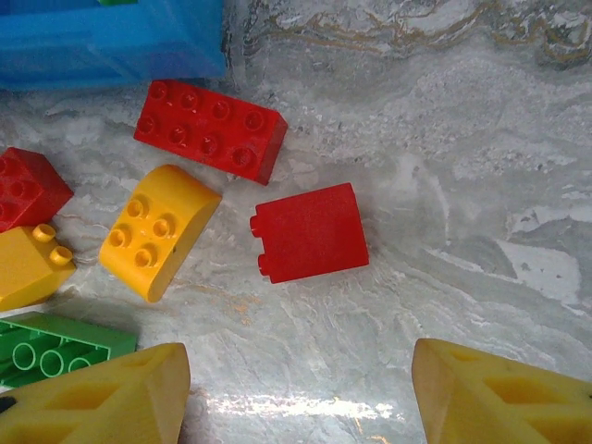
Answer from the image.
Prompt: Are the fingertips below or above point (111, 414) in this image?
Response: Above

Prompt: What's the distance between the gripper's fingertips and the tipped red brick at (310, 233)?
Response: Around 5cm

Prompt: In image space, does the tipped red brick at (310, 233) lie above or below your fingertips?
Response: Above

